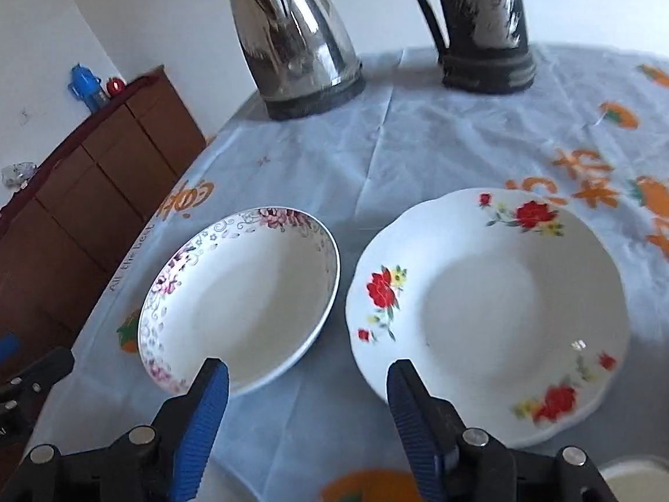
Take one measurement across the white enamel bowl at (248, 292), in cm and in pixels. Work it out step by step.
Physical size ~ 17.3 cm
Opposite edges: (163, 388), (316, 219)
Size in the image = sqrt((316 - 163)**2 + (388 - 219)**2) = 228 px
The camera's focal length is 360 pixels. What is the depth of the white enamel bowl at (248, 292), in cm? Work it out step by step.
Depth = focal length * physical size / size in the image = 360 * 17.3 / 228 = 27.3 cm
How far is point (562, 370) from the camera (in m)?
0.153
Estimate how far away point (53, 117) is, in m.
1.725
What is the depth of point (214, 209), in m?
0.398
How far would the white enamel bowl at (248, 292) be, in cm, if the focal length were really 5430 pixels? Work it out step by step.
Depth = focal length * physical size / size in the image = 5430 * 17.3 / 228 = 412.0 cm
